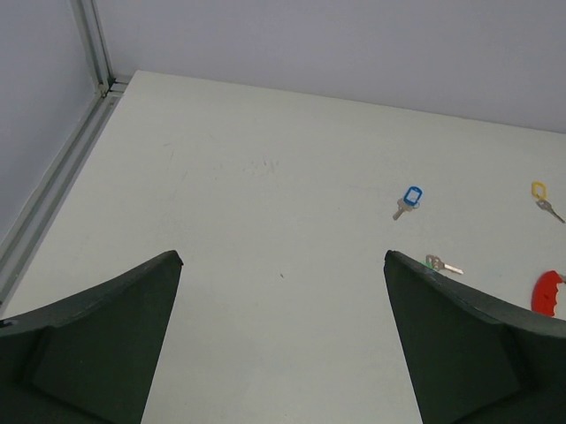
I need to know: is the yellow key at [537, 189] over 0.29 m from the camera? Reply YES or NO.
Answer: YES.
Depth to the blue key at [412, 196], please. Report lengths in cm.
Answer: 56.5 cm.
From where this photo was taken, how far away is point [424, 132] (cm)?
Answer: 69.3 cm.
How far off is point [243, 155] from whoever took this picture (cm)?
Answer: 57.0 cm.
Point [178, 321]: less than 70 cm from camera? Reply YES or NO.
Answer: YES.
